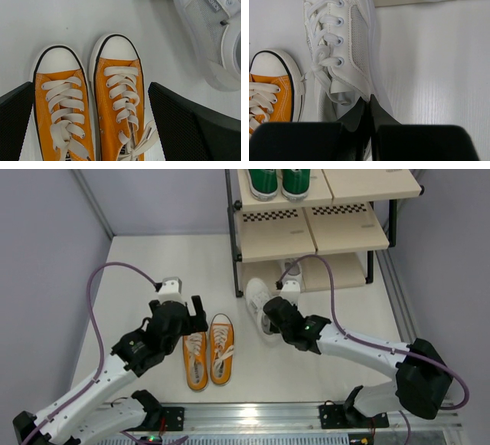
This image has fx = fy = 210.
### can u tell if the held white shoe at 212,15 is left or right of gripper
right

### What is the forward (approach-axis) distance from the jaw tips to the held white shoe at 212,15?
5.8 inches

